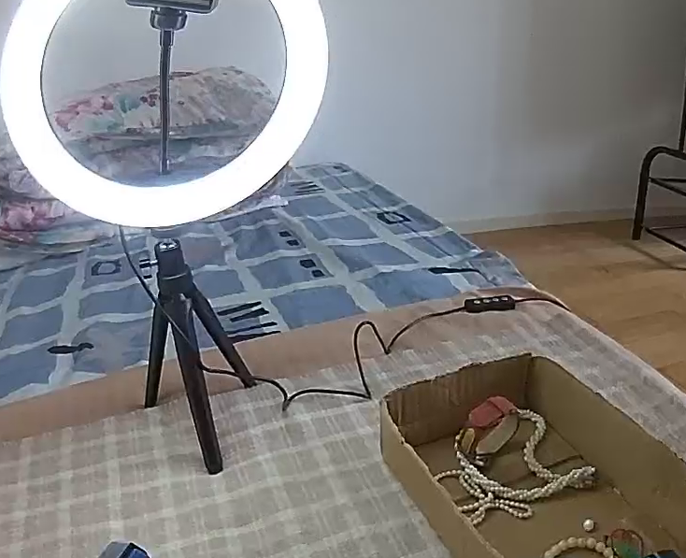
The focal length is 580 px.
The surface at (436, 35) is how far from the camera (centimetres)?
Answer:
176 cm.
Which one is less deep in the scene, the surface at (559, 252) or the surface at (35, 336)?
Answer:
The surface at (35, 336).
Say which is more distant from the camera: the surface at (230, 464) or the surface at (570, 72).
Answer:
The surface at (570, 72).
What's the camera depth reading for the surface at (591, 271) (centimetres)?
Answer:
174 cm.
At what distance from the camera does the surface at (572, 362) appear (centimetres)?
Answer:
61 cm.
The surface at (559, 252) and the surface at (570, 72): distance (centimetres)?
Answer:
70 cm.
